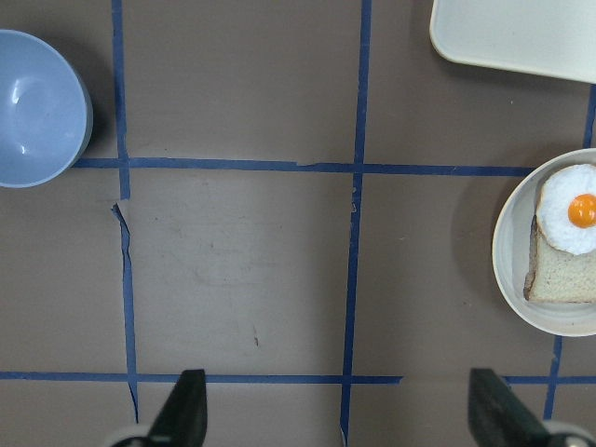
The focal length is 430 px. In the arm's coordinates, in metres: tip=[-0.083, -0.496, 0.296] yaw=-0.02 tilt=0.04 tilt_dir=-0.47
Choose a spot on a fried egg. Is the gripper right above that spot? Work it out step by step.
Fried egg: at (565, 209)
Where the gripper would land: (303, 241)
Offset right in the image ≈ 0.264 m
Offset up in the image ≈ 0.030 m
Image right, in the arm's axes = (cos(yaw), sin(yaw)) = (cos(-0.02), sin(-0.02)) = (1.000, -0.020)
Image up, in the arm's axes = (-sin(yaw), cos(yaw)) = (0.020, 1.000)
Move = offset right * image right + offset up * image up = 0.264 * (1.000, -0.020) + 0.030 * (0.020, 1.000) = (0.265, 0.025) m
Goal = tip + move = (-0.083, -0.496) + (0.265, 0.025) = (0.182, -0.471) m
Distance to move = sqrt(0.265^2 + 0.025^2) = 0.266 m
Lined up (within 0.02 m)? 0.266 >= 0.02, so no
